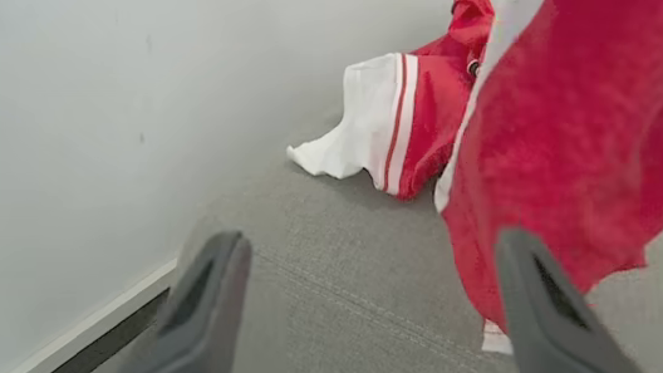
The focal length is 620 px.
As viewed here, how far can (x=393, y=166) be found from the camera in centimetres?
43.1

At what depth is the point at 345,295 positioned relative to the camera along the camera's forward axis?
1.303ft

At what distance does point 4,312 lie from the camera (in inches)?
24.29

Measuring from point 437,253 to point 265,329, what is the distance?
12.9 centimetres

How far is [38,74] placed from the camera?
0.561m

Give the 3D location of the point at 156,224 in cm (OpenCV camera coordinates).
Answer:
(-21.3, 4.7, 75.7)

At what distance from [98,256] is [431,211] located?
434 millimetres

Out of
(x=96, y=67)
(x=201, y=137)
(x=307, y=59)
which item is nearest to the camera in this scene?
(x=96, y=67)

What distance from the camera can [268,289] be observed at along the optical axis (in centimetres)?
42.1

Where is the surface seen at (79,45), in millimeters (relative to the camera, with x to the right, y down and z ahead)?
(-235, -132, 585)

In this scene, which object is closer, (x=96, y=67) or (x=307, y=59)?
(x=96, y=67)

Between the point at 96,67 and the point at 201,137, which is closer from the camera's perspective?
the point at 96,67

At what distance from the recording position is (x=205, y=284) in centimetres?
9.4

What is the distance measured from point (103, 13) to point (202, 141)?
218mm

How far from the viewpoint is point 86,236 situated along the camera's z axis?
2.210 feet

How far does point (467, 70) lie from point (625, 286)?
0.190 metres

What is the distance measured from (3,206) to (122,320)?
9.26 inches

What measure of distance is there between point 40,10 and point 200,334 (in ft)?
1.775

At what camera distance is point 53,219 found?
2.064 feet

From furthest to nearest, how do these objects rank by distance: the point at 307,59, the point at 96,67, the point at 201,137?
the point at 307,59, the point at 201,137, the point at 96,67

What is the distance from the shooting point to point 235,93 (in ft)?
2.595

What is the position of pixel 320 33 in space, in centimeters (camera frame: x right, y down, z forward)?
(-1.4, -22.2, 89.8)

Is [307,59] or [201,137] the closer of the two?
[201,137]
